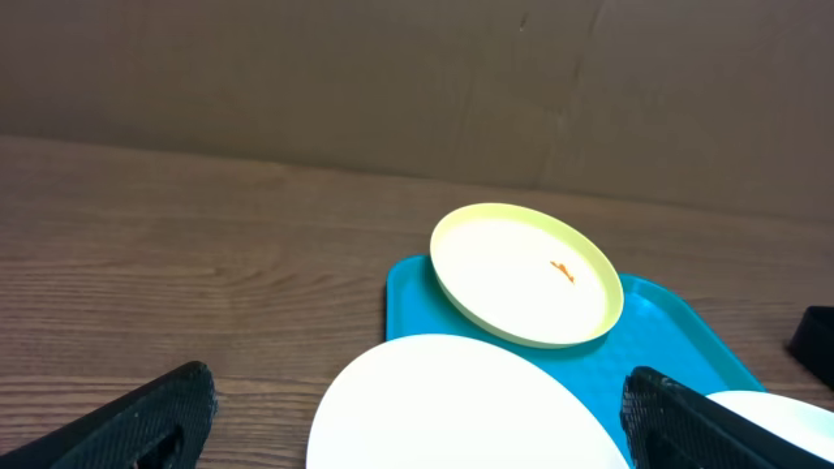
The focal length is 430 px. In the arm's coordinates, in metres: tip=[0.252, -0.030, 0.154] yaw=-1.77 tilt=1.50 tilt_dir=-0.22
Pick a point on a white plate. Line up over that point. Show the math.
White plate: pixel (438, 403)
Spot straight below the gripper: below the image
Offset right in the image ≈ 0.041 m
Offset up in the image ≈ 0.114 m
Image right, in the arm's axes = (cos(yaw), sin(yaw)) = (cos(-1.77), sin(-1.77)) = (-0.198, -0.980)
Image up, in the arm's axes = (-sin(yaw), cos(yaw)) = (0.980, -0.198)
Move = offset right × image right + offset up × image up = 0.041 × (-0.198, -0.980) + 0.114 × (0.980, -0.198) = (0.104, -0.063) m
Goal = tip + move = (0.252, -0.030) + (0.104, -0.063) = (0.356, -0.093) m
Distance to move = √(0.104² + (-0.063)²) = 0.122 m
Lined up before moving (within 0.02 m)? 0.122 ≥ 0.02, so no
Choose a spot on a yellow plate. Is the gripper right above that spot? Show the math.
Yellow plate: pixel (528, 279)
Spot straight below the gripper: below the image
Offset right in the image ≈ 0.137 m
Offset up in the image ≈ 0.270 m
Image right, in the arm's axes = (cos(yaw), sin(yaw)) = (cos(-1.77), sin(-1.77)) = (-0.198, -0.980)
Image up, in the arm's axes = (-sin(yaw), cos(yaw)) = (0.980, -0.198)
Move = offset right × image right + offset up × image up = 0.137 × (-0.198, -0.980) + 0.270 × (0.980, -0.198) = (0.237, -0.188) m
Goal = tip + move = (0.252, -0.030) + (0.237, -0.188) = (0.489, -0.218) m
Distance to move = √(0.237² + (-0.188)²) = 0.303 m
Lined up (within 0.02 m)? 0.303 ≥ 0.02, so no
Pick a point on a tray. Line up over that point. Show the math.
Tray: pixel (661, 338)
Spot straight below the gripper: below the image
Offset right in the image ≈ 0.259 m
Offset up in the image ≈ 0.224 m
Image right, in the arm's axes = (cos(yaw), sin(yaw)) = (cos(-1.77), sin(-1.77)) = (-0.198, -0.980)
Image up, in the arm's axes = (-sin(yaw), cos(yaw)) = (0.980, -0.198)
Move = offset right × image right + offset up × image up = 0.259 × (-0.198, -0.980) + 0.224 × (0.980, -0.198) = (0.168, -0.298) m
Goal = tip + move = (0.252, -0.030) + (0.168, -0.298) = (0.420, -0.328) m
Distance to move = √(0.168² + (-0.298)²) = 0.342 m
Lined up before moving (within 0.02 m)? 0.342 ≥ 0.02, so no
